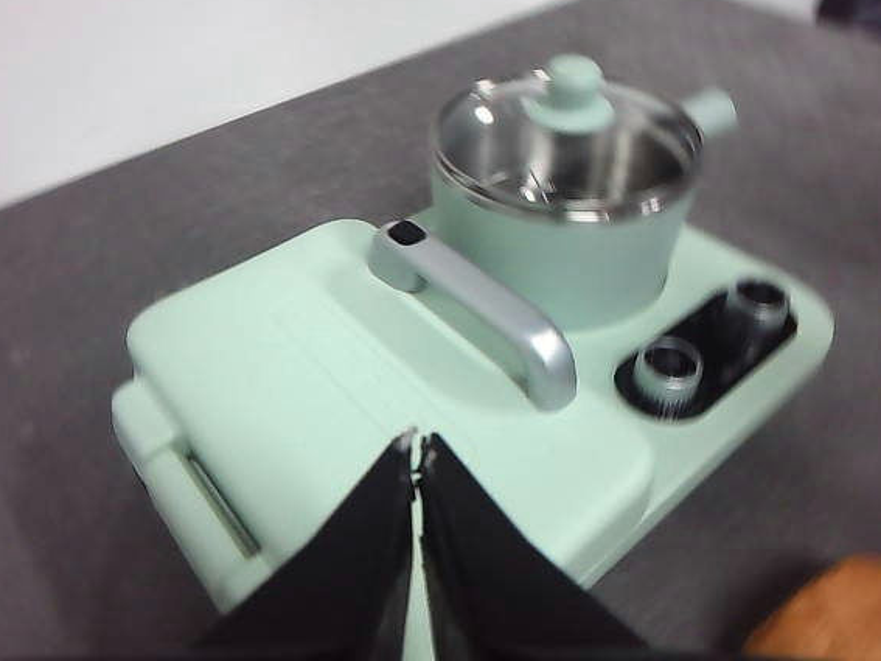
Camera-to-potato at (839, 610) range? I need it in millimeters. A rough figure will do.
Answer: About 297 mm.
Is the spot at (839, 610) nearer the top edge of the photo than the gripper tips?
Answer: No.
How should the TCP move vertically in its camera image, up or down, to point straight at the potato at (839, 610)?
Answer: Go down.
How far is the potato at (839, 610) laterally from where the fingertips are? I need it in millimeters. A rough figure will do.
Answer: It's 177 mm to the right.
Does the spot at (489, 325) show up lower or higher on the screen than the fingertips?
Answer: The spot at (489, 325) is higher in the photo.
